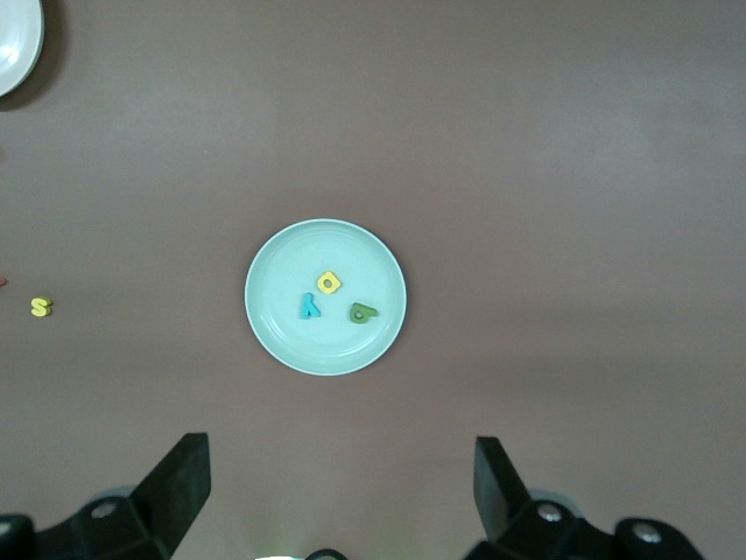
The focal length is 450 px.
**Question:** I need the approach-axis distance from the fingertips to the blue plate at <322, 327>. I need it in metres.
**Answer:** approx. 0.417m

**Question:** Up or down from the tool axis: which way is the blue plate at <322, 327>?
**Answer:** down

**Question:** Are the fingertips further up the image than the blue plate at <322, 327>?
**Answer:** no

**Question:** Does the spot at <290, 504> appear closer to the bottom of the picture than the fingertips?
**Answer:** yes

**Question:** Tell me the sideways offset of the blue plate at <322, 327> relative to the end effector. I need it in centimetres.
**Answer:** left: 5.4cm

